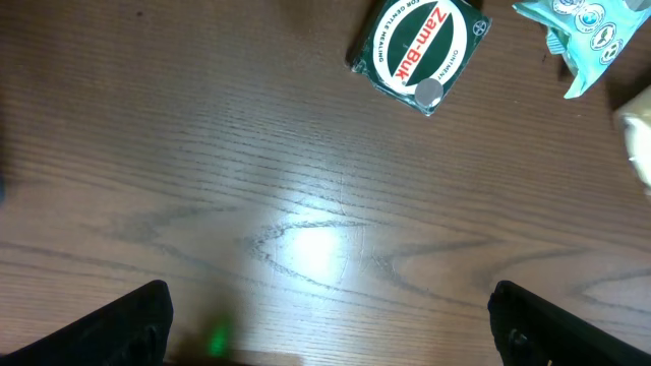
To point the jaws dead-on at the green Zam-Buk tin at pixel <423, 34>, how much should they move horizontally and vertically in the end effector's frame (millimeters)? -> right: 55 millimeters, then up: 66 millimeters
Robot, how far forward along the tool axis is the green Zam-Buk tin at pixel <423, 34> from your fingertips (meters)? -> ~0.134 meters
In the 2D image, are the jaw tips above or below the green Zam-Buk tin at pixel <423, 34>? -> below
